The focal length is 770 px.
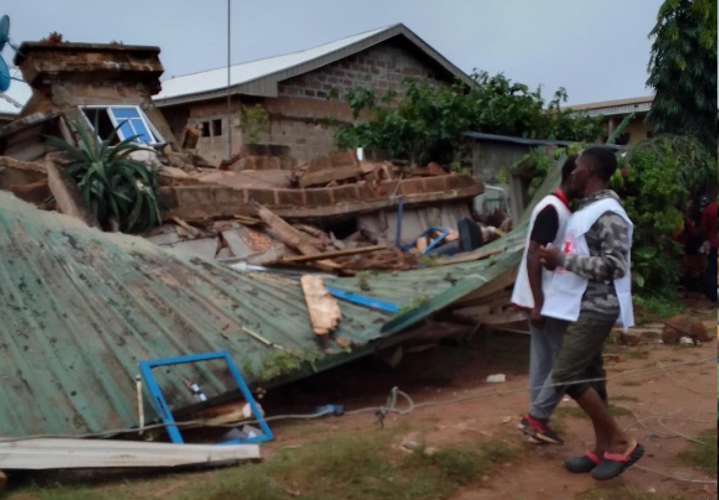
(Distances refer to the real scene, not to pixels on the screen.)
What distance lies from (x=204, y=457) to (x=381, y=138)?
387 inches

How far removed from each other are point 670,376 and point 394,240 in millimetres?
4557

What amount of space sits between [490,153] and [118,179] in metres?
6.94

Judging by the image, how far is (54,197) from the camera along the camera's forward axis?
8.58m

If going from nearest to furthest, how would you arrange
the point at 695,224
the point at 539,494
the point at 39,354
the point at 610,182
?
the point at 539,494 → the point at 39,354 → the point at 610,182 → the point at 695,224

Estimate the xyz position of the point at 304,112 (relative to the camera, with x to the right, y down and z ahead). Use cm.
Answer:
(-124, -309, 1731)

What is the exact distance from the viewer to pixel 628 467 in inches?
160

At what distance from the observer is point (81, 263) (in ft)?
19.0

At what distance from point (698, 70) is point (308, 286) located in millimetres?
10493

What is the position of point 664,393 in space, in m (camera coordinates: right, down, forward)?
(2.42, 1.14, 6.14)

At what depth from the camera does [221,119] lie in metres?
16.7

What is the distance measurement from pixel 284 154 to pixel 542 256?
944 cm

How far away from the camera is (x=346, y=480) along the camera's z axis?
394cm

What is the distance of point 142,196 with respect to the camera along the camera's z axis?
28.0 ft

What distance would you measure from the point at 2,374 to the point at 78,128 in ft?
15.7

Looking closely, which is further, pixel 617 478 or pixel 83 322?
pixel 83 322

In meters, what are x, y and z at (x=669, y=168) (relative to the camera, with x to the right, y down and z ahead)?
(4.30, -1.13, 10.72)

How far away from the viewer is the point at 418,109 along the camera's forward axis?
1348 centimetres

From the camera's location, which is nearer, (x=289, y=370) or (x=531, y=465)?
(x=531, y=465)

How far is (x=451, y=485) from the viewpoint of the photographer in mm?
3971

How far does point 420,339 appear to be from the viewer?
23.9ft

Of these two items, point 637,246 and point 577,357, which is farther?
point 637,246

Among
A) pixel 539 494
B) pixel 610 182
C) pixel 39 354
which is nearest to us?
pixel 539 494
